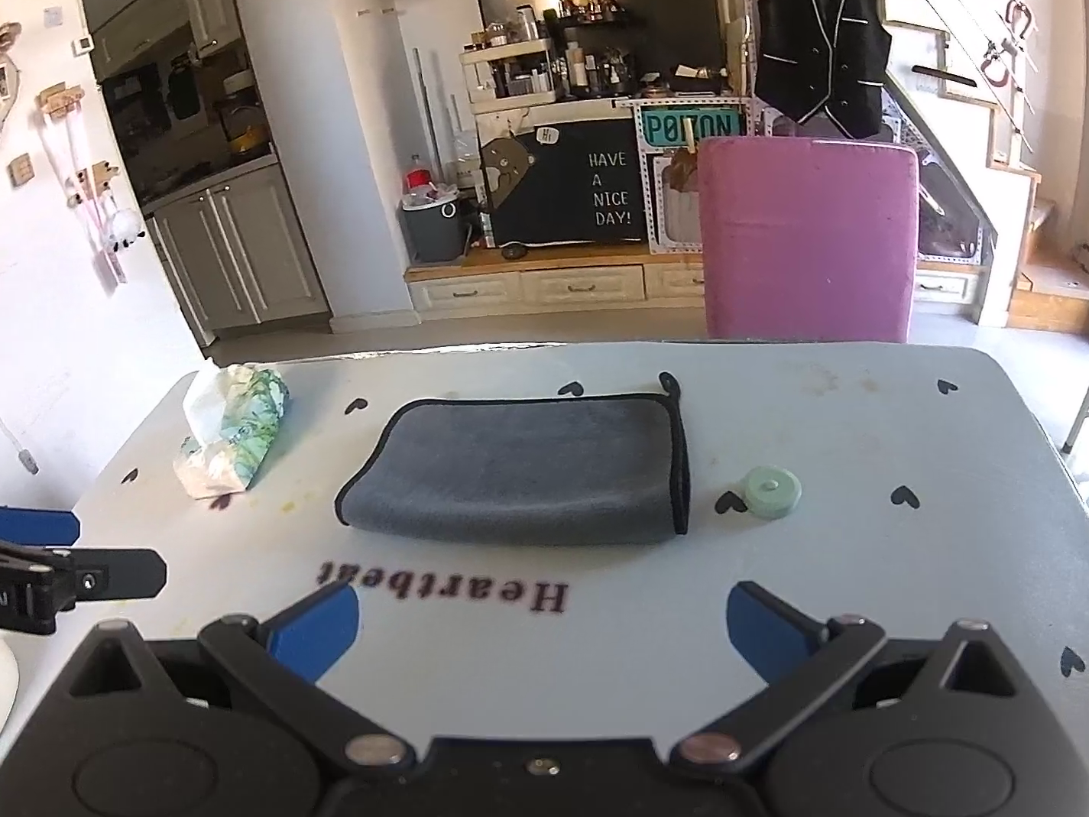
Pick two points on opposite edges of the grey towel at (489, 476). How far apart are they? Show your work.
True size ≈ 30.4 cm
Edge pixels: (339, 493), (687, 455)
Apparent size = √((687 − 339)² + (493 − 455)²) = 350 px
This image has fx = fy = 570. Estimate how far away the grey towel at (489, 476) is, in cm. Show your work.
Depth = focal length × true size / apparent size = 570 × 30.4 / 350 = 49.5 cm
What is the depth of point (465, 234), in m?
2.26
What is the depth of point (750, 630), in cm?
11.4
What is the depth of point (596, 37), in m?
1.68
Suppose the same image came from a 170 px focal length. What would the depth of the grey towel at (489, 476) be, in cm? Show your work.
Depth = focal length × true size / apparent size = 170 × 30.4 / 350 = 14.8 cm
